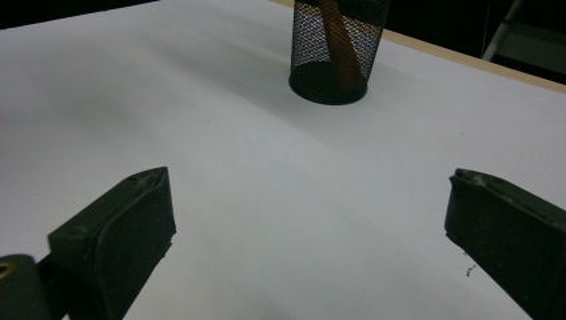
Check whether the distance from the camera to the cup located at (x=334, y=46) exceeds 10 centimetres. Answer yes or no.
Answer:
yes
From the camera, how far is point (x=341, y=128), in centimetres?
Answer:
25.5 centimetres.
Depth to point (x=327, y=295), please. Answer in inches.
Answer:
5.9 inches, roughly.
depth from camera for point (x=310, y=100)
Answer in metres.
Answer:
Roughly 0.285 metres from the viewpoint.
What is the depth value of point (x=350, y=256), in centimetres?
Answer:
16.7 centimetres.
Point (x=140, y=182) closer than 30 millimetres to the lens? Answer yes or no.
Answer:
no
